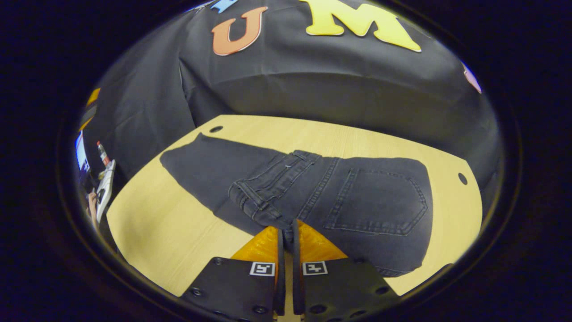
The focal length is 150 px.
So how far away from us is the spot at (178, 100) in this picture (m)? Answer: 0.545
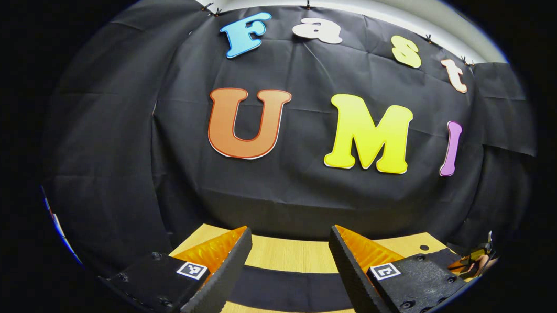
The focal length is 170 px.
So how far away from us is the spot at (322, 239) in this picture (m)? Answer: 0.563
